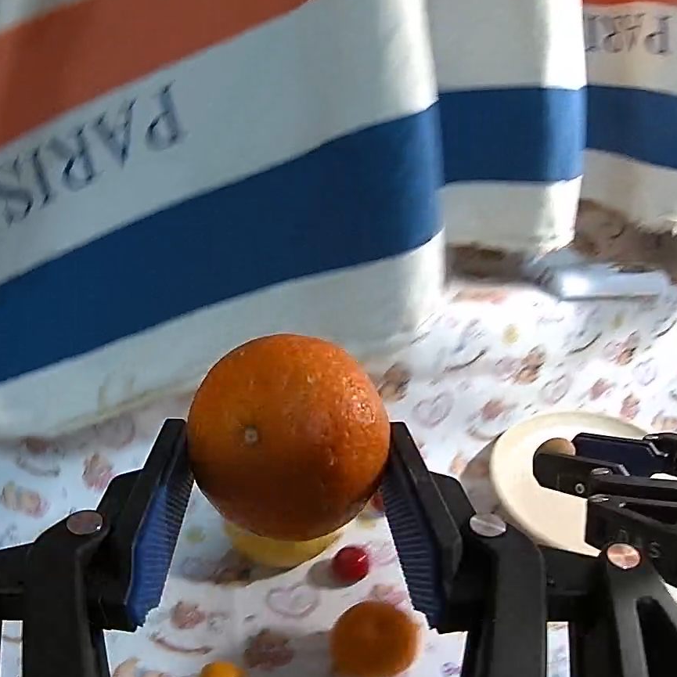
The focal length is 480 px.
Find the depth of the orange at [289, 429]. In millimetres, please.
95 mm
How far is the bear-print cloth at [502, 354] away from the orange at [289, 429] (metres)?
0.334 m
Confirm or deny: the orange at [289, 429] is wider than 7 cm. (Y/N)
N
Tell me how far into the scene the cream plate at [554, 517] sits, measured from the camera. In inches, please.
12.0 in
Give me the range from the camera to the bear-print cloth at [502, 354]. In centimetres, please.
37.3 cm
